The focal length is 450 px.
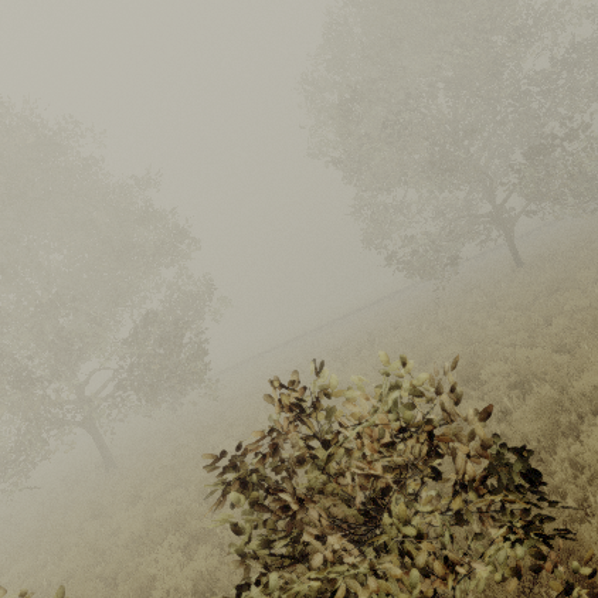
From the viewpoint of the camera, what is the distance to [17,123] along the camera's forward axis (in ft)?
59.7

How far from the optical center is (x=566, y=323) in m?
11.7

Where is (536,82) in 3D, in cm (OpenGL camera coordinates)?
(1056, 967, -1916)

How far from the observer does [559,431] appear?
704 cm

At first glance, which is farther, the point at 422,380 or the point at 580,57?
the point at 580,57

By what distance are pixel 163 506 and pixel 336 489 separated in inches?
353

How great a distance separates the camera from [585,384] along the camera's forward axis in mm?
7680

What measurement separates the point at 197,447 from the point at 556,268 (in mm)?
17032

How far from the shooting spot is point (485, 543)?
19.6 ft

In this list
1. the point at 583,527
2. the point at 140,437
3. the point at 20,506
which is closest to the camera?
the point at 583,527

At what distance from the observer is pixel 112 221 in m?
21.1

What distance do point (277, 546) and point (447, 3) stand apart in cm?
2103

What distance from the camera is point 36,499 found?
1947cm

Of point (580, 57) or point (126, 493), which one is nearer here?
point (126, 493)

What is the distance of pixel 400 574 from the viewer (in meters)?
2.88

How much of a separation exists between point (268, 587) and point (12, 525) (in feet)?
63.8

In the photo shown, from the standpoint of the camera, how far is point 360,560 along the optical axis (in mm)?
3110

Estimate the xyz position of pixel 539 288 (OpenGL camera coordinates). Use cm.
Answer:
(893, 51, -1696)

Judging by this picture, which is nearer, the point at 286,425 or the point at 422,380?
the point at 286,425

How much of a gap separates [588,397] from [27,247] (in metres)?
18.2

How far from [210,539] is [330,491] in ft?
22.3

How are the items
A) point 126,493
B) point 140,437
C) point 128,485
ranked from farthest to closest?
point 140,437, point 128,485, point 126,493
